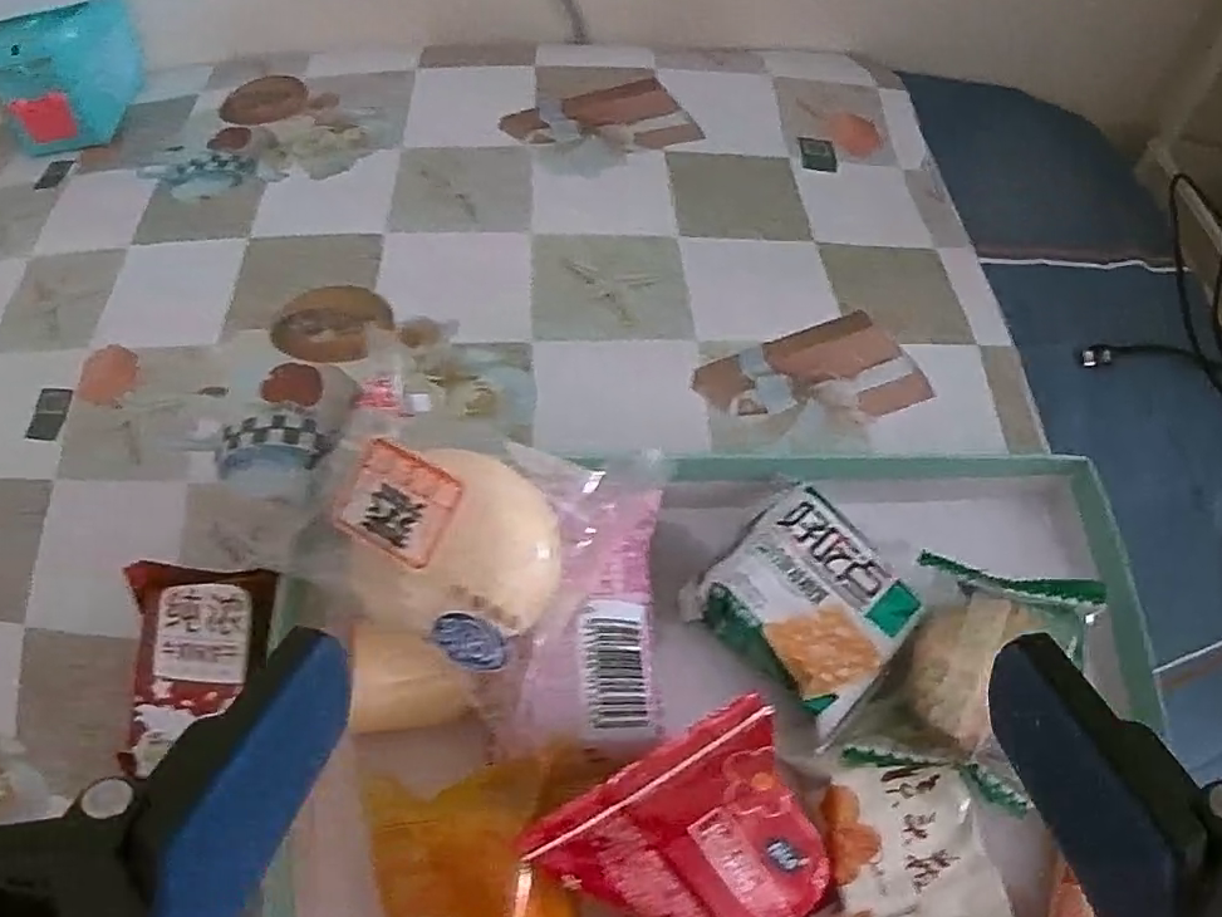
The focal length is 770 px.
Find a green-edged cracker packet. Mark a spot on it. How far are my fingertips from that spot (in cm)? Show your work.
Where the fingertips would meet: at (669, 620), depth ≈ 12.9 cm
Green-edged cracker packet: at (806, 602), depth ≈ 23.2 cm
Forward = object depth − fingertip depth = 23.2 − 12.9 = 10.3 cm
Right of the fingertips ≈ 4.4 cm
Down from the fingertips ≈ 2.4 cm
Distance = √(forward² + right² + down²) = √(10.3² + 4.4² + 2.4²) = 11.5 cm
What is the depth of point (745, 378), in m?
0.31
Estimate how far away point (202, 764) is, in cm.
6.8
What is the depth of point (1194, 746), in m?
0.24
